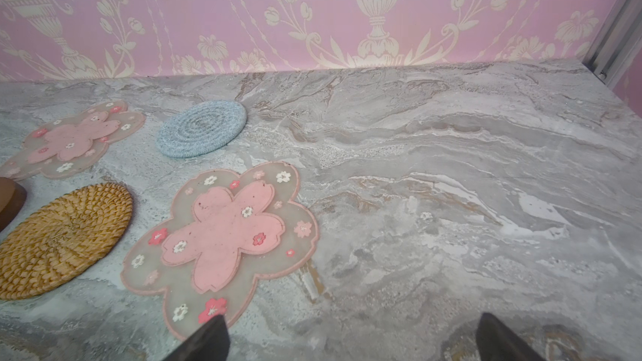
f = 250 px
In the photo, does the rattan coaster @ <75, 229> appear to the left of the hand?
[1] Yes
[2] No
1
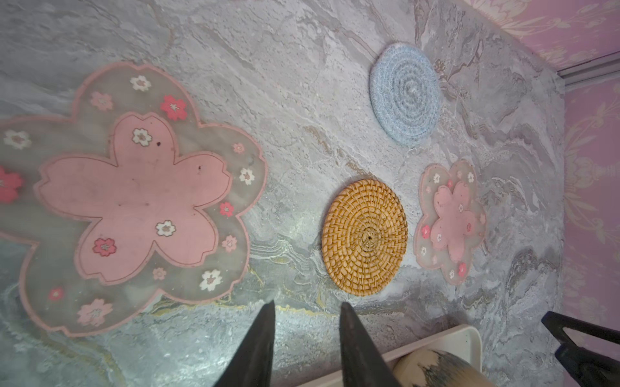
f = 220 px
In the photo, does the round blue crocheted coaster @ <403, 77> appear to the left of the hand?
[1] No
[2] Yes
1
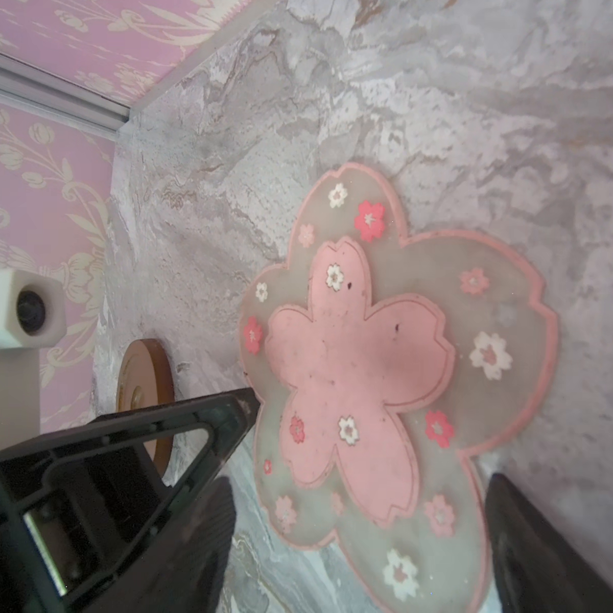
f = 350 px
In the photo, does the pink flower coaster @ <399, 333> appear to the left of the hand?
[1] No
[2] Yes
1
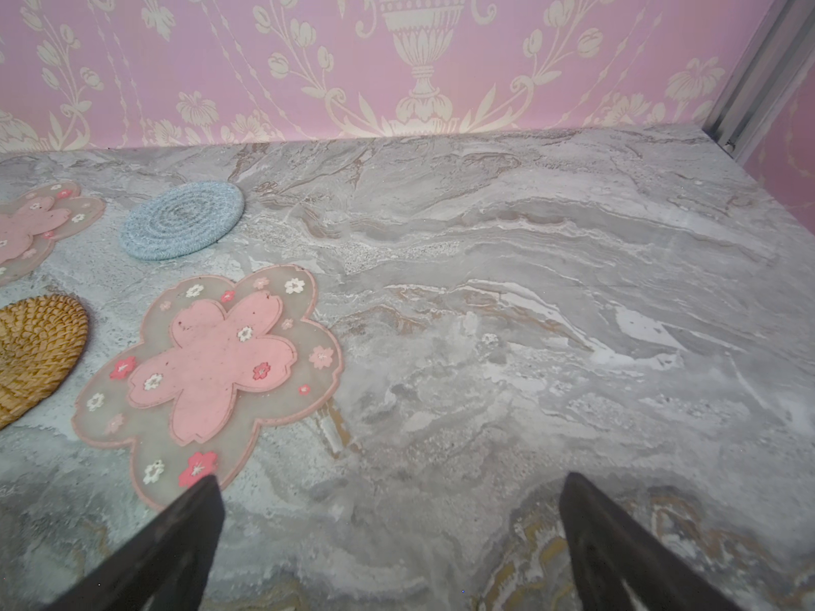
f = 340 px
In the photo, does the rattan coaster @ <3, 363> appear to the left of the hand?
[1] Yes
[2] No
1
